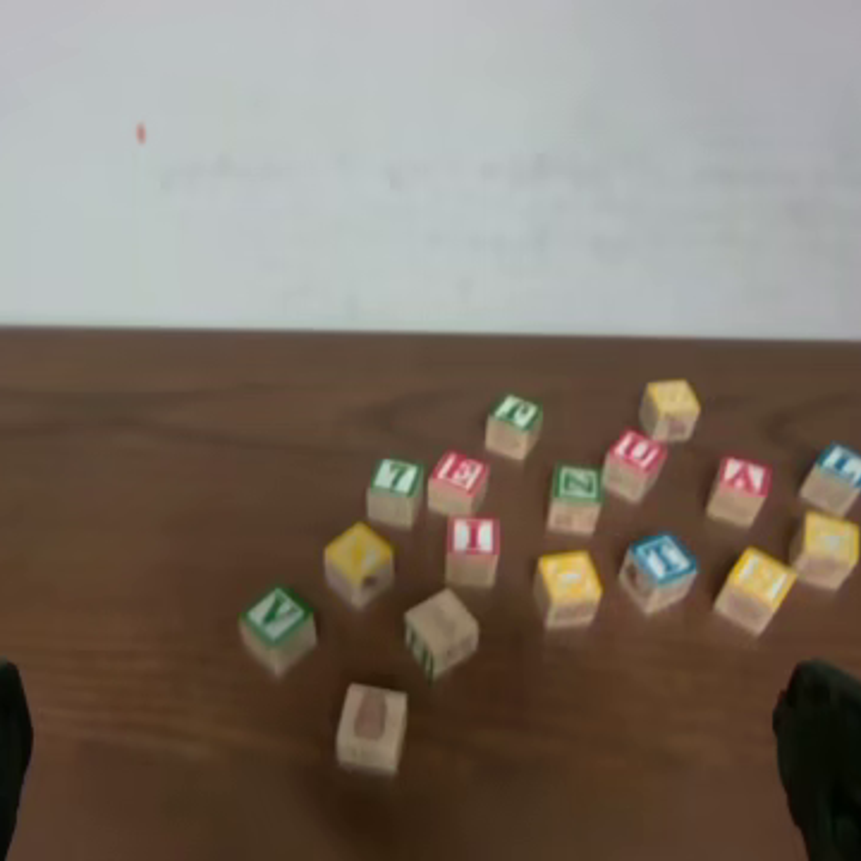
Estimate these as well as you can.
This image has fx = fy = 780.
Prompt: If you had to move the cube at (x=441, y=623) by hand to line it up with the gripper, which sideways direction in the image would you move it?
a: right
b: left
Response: b

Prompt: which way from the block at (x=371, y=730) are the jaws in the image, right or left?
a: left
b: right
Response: b

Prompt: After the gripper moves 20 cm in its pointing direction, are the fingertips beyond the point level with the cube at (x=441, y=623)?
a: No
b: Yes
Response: a

